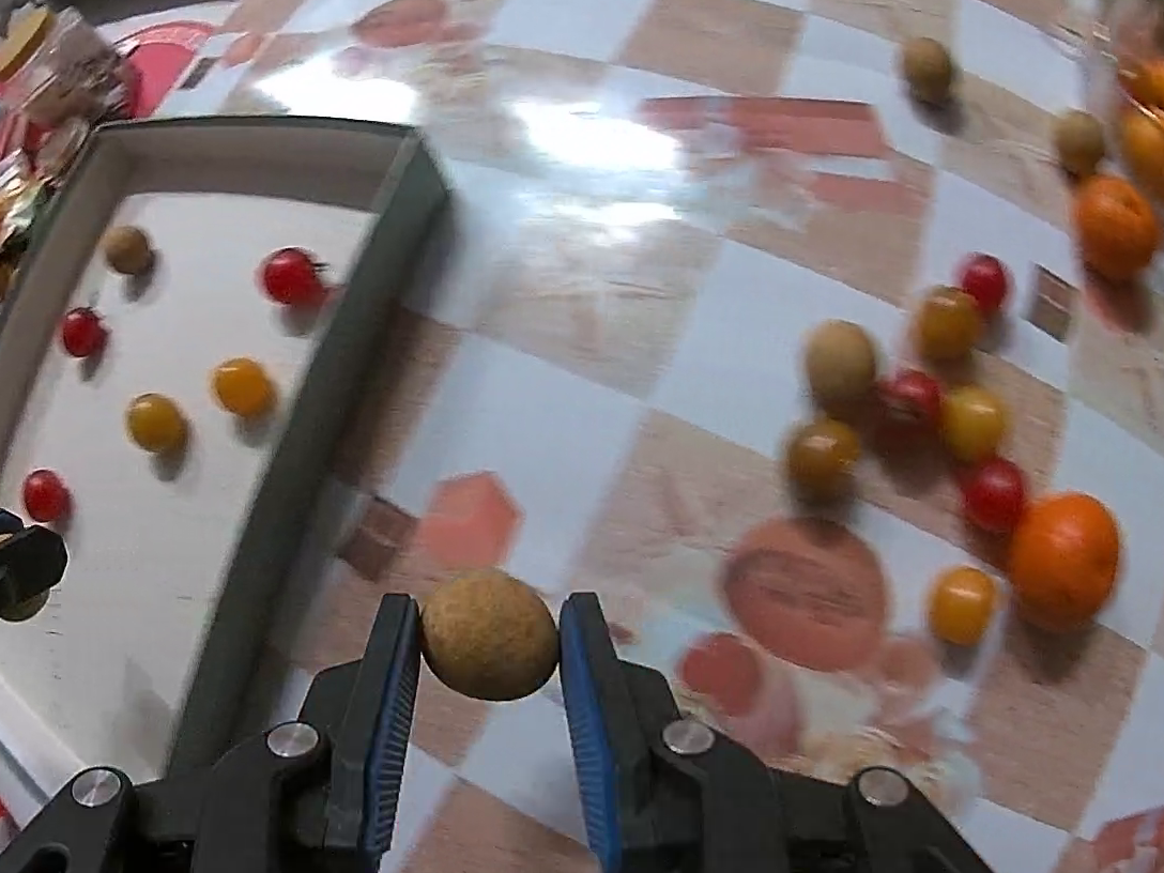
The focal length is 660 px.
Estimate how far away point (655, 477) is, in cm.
19.0
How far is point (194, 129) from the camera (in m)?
0.255
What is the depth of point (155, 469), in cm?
24.3
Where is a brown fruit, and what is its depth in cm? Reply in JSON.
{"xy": [492, 645], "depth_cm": 11.3}
